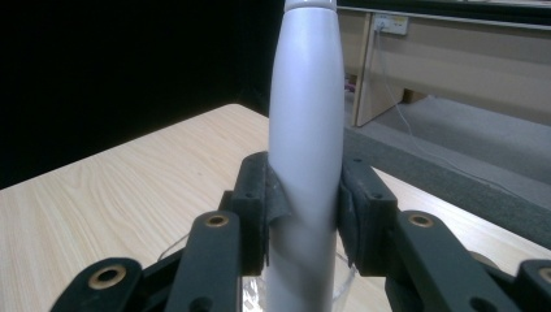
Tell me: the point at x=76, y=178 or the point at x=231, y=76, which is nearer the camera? The point at x=76, y=178, I think.
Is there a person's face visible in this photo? No, there is no face visible in the photo.
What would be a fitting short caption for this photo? Robot gripper holding a pale bottle-shaped object
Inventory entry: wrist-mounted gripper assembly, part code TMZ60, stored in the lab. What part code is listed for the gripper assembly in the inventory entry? The listed part code is TMZ60.
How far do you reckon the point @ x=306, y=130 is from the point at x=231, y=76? It's about 76.2 centimeters.
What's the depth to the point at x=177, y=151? Its depth is about 50.5 centimeters.
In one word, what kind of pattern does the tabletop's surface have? Woodgrain
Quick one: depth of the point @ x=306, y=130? It's 8.2 centimeters away.
